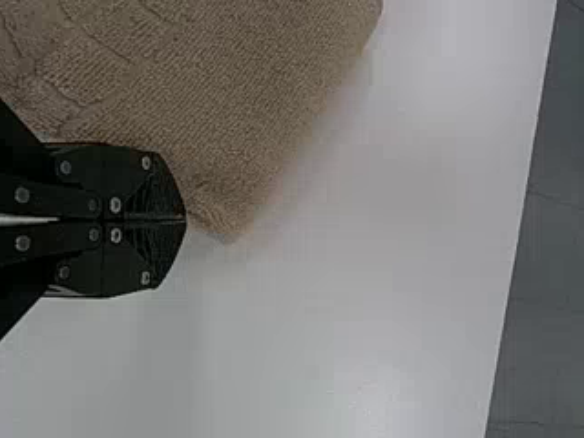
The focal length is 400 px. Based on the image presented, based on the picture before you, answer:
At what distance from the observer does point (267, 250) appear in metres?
0.25

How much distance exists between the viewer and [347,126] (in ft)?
0.88

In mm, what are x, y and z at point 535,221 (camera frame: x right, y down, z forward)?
(894, 10, 1391)

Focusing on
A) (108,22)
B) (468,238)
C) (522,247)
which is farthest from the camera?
(522,247)

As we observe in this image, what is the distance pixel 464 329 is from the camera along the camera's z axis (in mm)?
297

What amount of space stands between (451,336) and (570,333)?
5.034ft

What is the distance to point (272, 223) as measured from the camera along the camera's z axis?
25.0cm

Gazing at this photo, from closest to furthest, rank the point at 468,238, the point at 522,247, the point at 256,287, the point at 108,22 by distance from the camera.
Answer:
the point at 108,22 < the point at 256,287 < the point at 468,238 < the point at 522,247

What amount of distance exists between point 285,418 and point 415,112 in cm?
22.9

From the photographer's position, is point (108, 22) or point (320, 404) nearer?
point (108, 22)

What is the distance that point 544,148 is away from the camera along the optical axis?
4.638ft

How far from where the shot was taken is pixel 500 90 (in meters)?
0.31

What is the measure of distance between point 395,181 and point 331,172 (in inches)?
1.98

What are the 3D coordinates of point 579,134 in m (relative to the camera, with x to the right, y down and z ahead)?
(1.135, -0.336, 1.480)

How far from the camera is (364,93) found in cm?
27.3

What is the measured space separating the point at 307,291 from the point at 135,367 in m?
0.11

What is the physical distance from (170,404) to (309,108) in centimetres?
19.0

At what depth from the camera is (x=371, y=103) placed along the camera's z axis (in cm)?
27.5

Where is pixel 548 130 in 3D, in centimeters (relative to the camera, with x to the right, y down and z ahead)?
(96.5, -33.4, 142.0)

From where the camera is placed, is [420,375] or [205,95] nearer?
[205,95]

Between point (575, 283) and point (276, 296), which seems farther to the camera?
point (575, 283)

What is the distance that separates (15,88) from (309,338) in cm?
20.6

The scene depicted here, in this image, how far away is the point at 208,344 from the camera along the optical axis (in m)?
0.24
